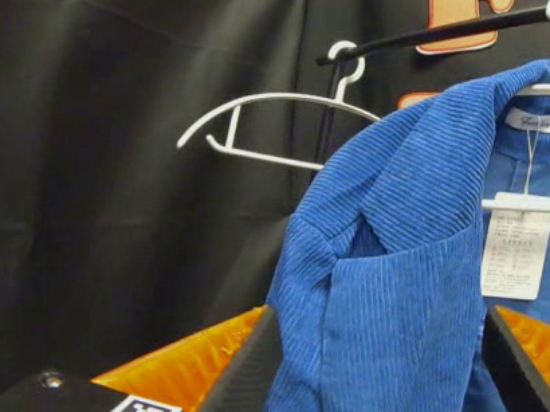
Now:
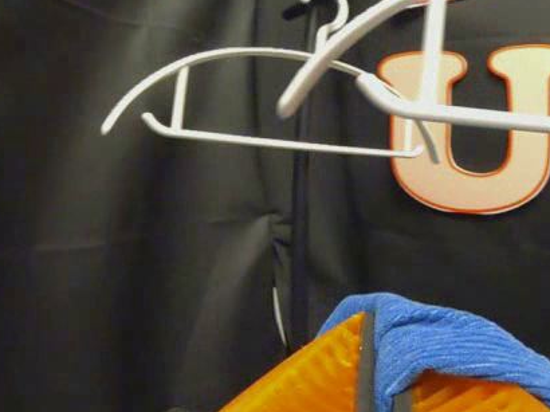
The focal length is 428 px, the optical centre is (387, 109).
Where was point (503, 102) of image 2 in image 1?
hidden
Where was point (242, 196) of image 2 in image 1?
[272, 198]
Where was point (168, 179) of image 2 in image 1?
[213, 176]
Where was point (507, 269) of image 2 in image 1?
hidden
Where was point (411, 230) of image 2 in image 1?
hidden
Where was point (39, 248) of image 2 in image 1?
[102, 220]
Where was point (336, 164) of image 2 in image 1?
hidden
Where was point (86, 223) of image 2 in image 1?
[142, 204]
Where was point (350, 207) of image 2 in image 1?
hidden
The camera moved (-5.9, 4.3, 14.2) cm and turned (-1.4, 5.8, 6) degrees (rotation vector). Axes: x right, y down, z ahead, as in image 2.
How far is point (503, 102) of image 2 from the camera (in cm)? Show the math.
In image 1: hidden, so can't triangulate
Depth by eye ≈ 68.4 cm
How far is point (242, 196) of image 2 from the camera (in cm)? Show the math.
In image 1: (272, 198)
Lens distortion: too large to triangulate
Depth by eye ≈ 78.5 cm
